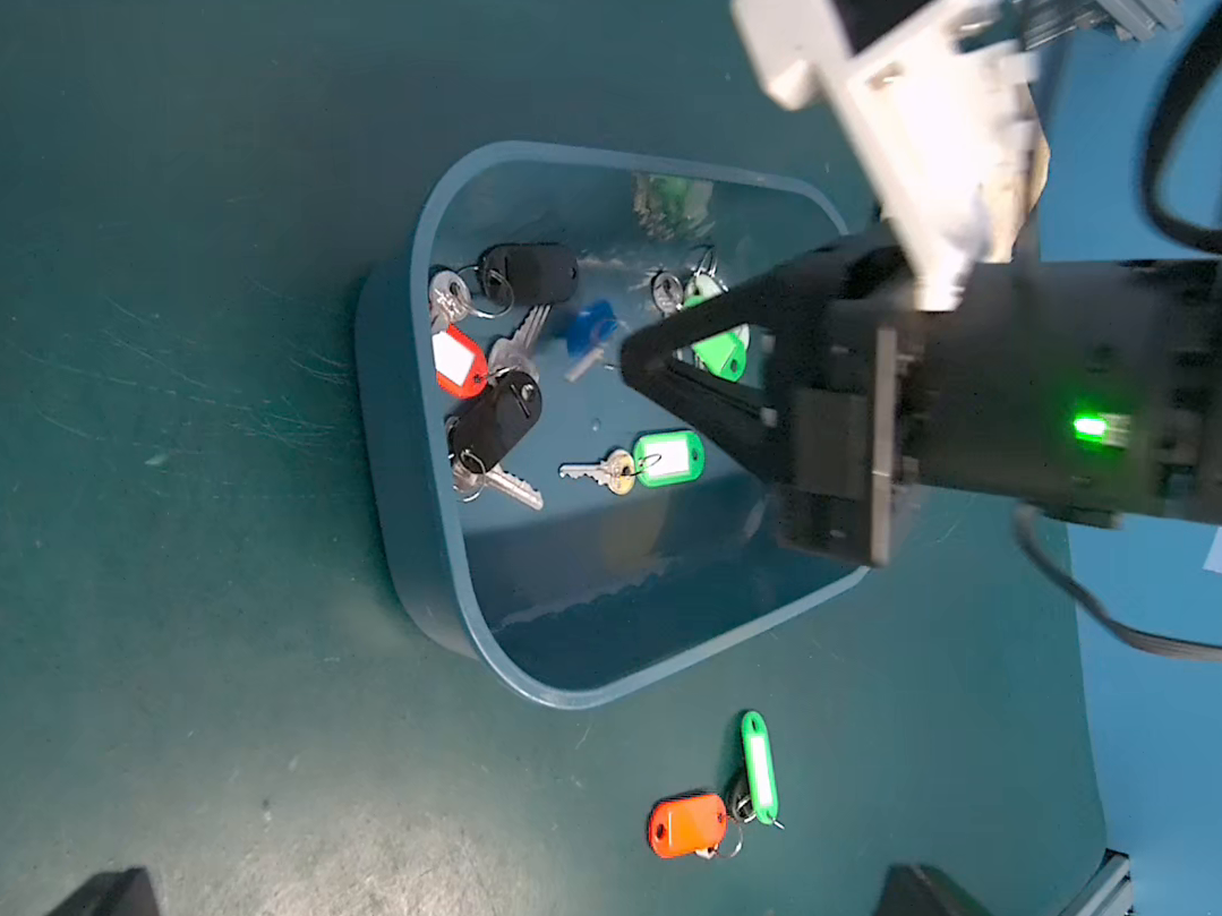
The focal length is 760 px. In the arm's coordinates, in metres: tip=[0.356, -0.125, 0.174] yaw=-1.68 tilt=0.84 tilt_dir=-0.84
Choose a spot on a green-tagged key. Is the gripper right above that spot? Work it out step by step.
Green-tagged key: pixel (671, 453)
Spot straight below the gripper: (188, 669)
Offset right in the picture: about 0.202 m
Offset up in the picture: about 0.070 m
Picture right, in the arm's axes = (cos(yaw), sin(yaw)) = (cos(-1.68), sin(-1.68)) = (-0.109, -0.994)
Picture up, in the arm's axes = (-sin(yaw), cos(yaw)) = (0.994, -0.109)
Move = offset right * picture right + offset up * picture up = 0.202 * (-0.109, -0.994) + 0.070 * (0.994, -0.109) = (0.048, -0.208) m
Goal = tip + move = (0.356, -0.125) + (0.048, -0.208) = (0.404, -0.333) m
Length of the move = sqrt(0.048^2 + (-0.208)^2) = 0.213 m
Lined up (within 0.02 m)? 0.213 >= 0.02, so no
